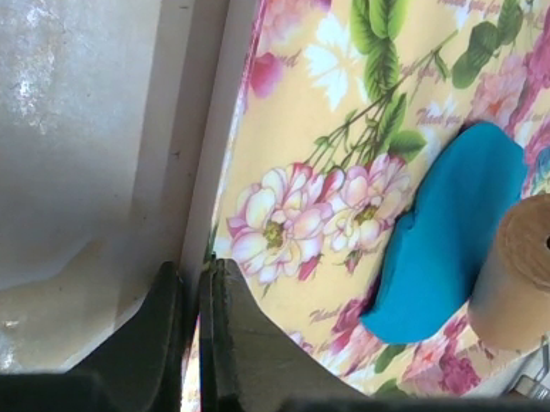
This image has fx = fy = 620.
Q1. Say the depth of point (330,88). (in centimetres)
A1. Looks like 15.7 cm.

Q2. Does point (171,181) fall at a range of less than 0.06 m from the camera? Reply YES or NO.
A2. NO

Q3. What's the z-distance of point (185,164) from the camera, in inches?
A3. Looks like 5.4 in.

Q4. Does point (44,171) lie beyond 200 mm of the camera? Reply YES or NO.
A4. NO

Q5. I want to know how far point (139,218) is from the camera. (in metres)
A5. Maybe 0.136 m.

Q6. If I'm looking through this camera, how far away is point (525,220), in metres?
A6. Point (525,220) sits about 0.205 m away.

